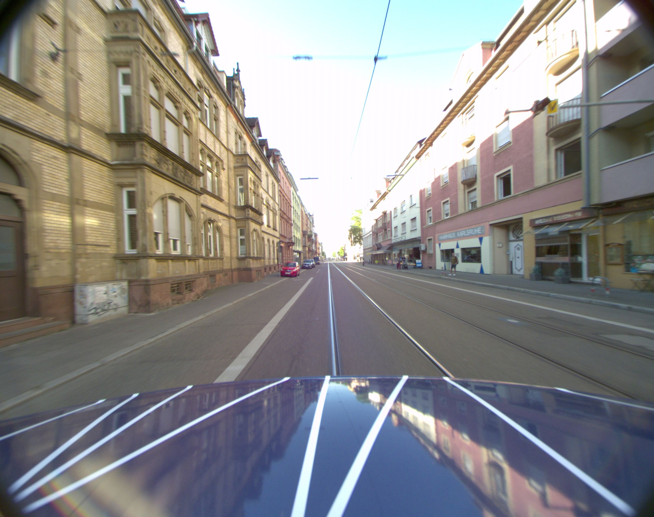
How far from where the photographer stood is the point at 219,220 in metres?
14.2

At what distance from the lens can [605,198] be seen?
8645 mm

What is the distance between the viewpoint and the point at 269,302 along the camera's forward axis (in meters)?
9.40

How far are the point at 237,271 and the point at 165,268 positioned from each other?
27.4ft

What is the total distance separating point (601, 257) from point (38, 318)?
18.1 metres

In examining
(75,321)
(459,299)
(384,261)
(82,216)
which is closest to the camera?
(75,321)

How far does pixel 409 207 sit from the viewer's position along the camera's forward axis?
104ft

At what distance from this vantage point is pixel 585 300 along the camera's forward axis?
783cm

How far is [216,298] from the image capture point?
419 inches

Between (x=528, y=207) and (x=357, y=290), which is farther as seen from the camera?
(x=528, y=207)

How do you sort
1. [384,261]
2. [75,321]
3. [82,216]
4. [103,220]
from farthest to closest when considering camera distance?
[384,261], [103,220], [82,216], [75,321]

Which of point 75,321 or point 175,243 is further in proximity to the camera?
point 175,243

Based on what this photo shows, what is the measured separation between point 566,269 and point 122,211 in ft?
59.2

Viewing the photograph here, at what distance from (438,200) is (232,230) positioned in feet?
63.9

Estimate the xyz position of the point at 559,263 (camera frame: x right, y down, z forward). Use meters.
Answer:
(11.23, 0.13, 11.15)

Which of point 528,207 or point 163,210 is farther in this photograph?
point 528,207

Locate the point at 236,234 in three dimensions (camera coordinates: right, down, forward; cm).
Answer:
(-661, -192, 1649)

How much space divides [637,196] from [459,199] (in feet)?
39.5

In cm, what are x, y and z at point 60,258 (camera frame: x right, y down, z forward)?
(-673, -6, 577)

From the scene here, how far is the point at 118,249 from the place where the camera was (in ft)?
23.3

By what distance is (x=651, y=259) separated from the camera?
7.94 meters

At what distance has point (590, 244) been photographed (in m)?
10.6

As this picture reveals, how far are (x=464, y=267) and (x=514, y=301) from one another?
1166cm
